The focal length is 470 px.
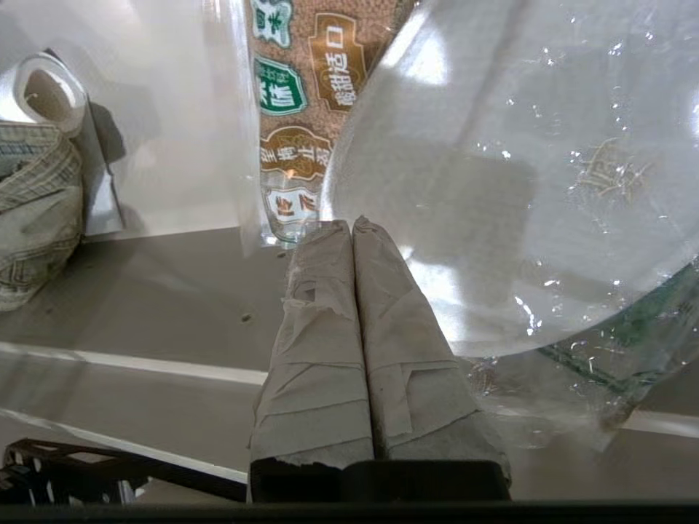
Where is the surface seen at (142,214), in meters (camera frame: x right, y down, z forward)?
(-0.208, -0.048, 0.455)

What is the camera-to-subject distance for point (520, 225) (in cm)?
15.5

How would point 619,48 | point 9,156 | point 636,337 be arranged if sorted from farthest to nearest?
point 9,156
point 636,337
point 619,48

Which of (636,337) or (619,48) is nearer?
(619,48)

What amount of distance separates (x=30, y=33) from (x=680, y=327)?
44.4 cm

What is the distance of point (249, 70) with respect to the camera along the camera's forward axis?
0.252 meters

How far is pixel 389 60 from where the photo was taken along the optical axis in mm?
155

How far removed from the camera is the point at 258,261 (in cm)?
37.1

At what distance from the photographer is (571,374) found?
8.25 inches

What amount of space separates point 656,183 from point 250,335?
243mm

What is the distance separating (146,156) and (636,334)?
36.9cm

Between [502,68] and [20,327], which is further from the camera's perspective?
[20,327]

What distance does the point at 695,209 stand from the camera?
13.8 centimetres

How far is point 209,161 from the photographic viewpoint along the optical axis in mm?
371

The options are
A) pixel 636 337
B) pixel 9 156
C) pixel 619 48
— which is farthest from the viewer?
pixel 9 156

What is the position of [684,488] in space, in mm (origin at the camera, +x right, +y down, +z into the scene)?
(124, 84, 184)

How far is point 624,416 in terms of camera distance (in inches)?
7.89

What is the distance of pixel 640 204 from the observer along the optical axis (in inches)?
5.57

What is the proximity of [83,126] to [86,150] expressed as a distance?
2.5cm

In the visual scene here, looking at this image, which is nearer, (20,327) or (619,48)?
(619,48)

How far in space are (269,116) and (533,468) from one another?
208 millimetres

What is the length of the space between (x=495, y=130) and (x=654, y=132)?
40 mm

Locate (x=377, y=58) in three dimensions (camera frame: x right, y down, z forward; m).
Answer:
(0.011, -0.086, 0.201)
